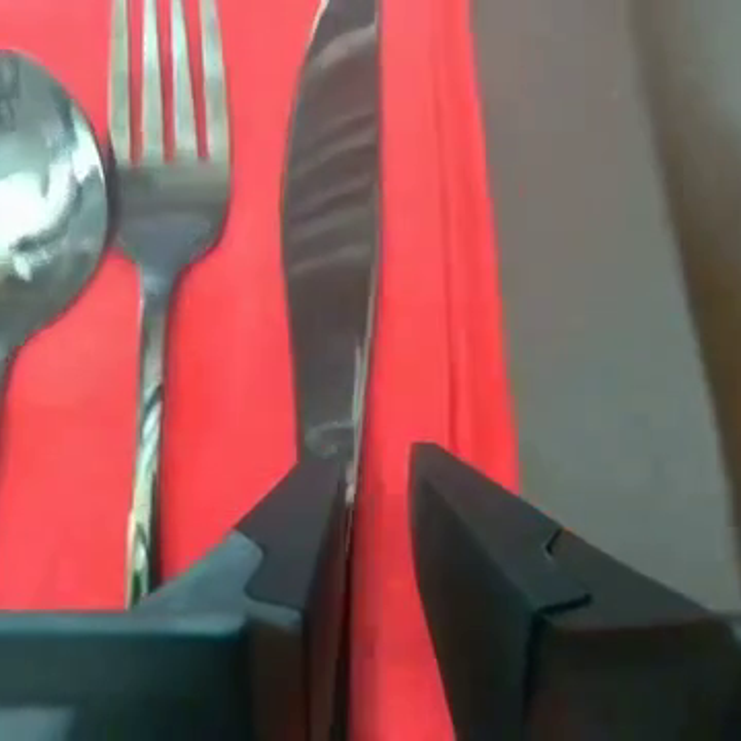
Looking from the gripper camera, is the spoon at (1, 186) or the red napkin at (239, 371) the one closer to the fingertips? red napkin
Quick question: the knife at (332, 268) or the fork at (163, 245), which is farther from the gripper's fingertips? fork
